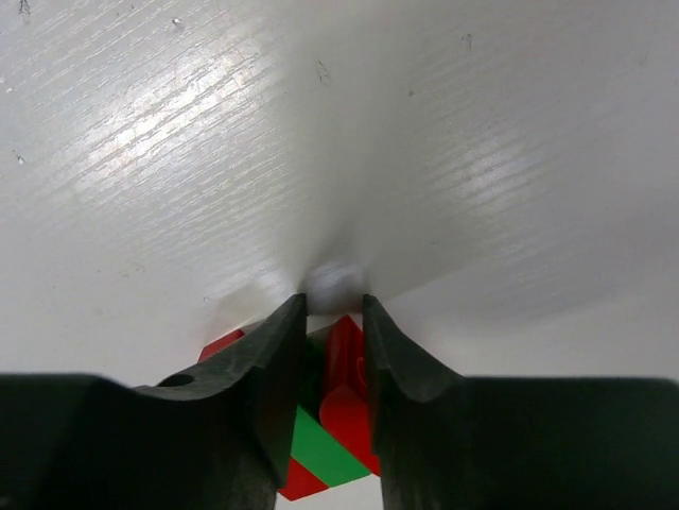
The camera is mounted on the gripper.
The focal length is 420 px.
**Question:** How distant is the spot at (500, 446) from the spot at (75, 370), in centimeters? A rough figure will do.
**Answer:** 19 cm.

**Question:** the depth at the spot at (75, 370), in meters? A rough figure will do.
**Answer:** 0.17 m.

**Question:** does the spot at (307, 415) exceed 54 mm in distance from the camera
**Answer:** Yep.

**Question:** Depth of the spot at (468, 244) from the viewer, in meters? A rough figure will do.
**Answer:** 0.14 m.

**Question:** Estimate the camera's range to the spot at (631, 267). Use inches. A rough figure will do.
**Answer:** 6 in.

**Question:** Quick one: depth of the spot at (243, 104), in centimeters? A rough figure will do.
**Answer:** 11 cm.

